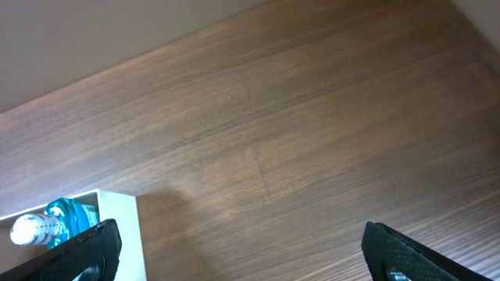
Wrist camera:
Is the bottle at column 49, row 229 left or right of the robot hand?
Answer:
left
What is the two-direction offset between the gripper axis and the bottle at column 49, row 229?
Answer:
21.8 centimeters left / 13.3 centimeters down
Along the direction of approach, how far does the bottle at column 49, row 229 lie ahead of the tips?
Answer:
approx. 13.7 centimeters
